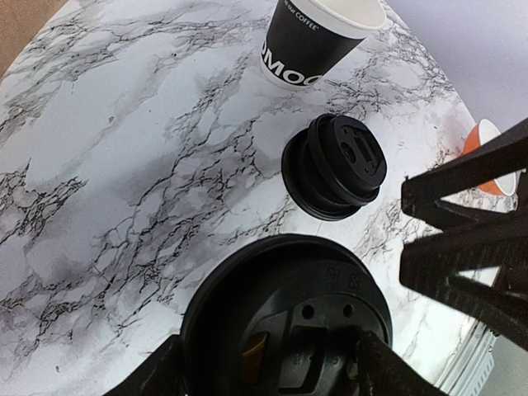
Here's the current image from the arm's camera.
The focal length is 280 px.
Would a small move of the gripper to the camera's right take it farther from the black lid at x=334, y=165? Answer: no
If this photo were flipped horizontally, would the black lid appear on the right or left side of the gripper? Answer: left
